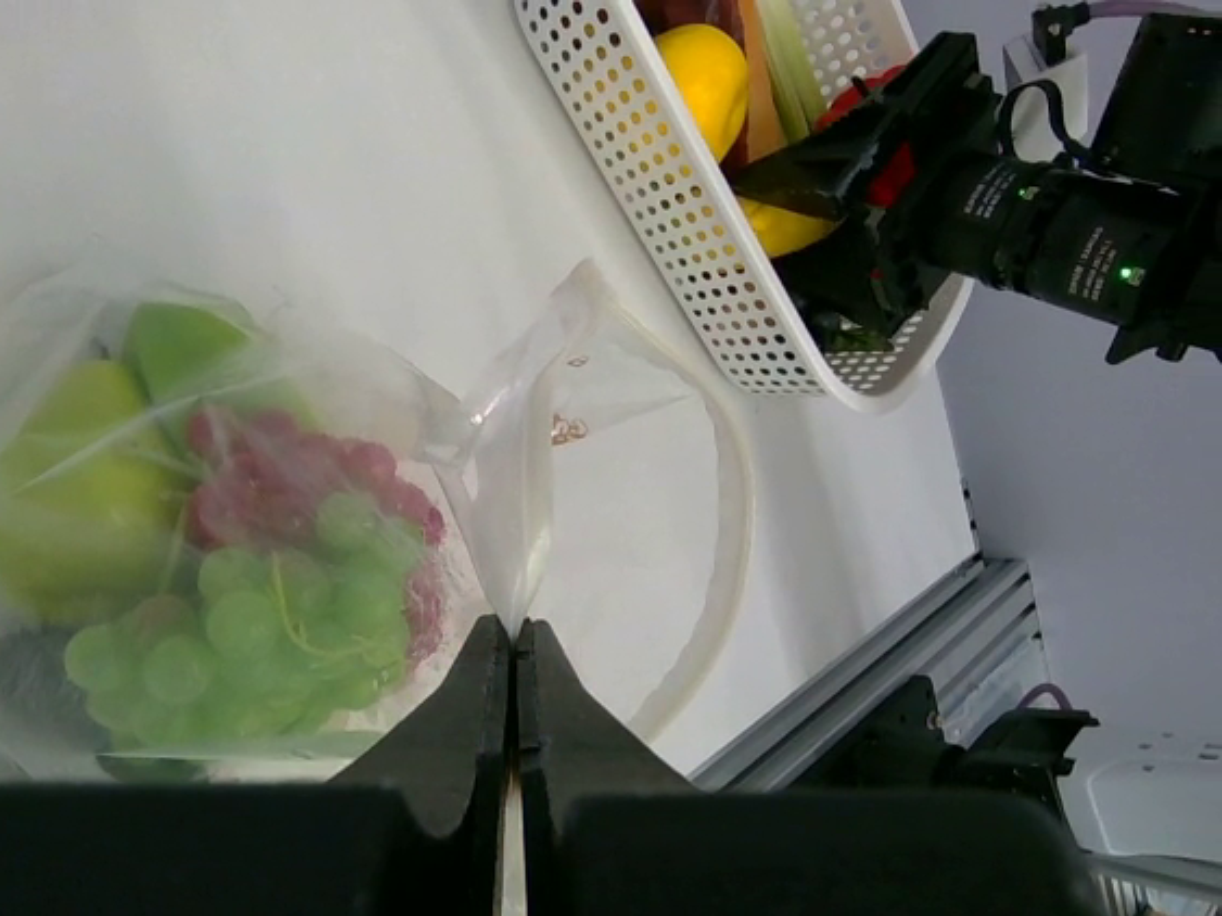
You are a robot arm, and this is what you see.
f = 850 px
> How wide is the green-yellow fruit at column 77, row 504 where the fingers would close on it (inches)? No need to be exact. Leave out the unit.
3
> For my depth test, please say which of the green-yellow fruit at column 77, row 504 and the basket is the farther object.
basket
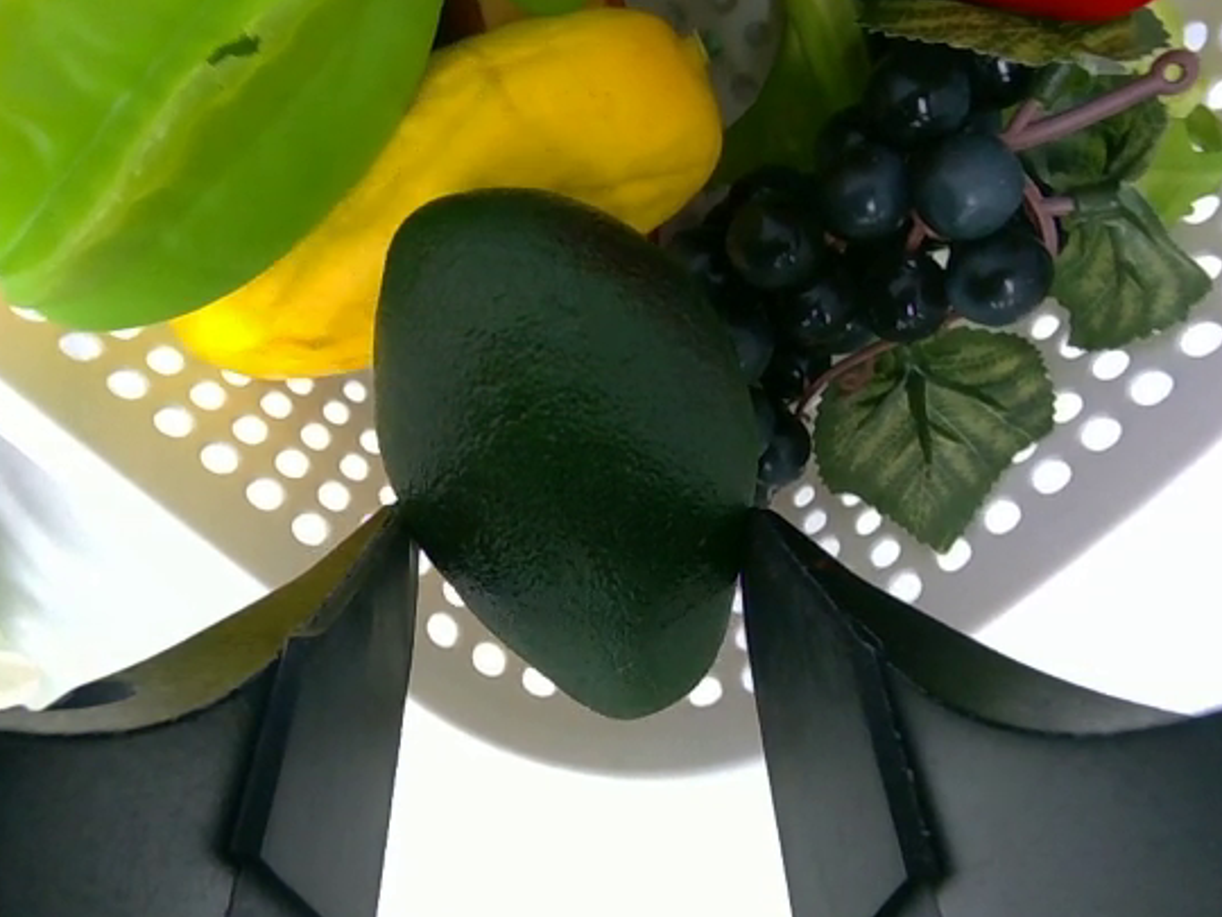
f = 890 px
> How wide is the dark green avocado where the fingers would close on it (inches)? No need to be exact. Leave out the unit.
2
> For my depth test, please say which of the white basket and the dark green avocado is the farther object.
white basket
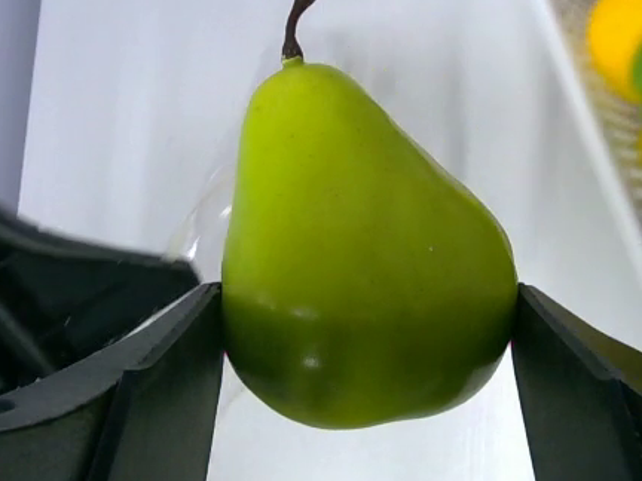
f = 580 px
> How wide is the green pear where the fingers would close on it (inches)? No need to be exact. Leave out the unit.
3
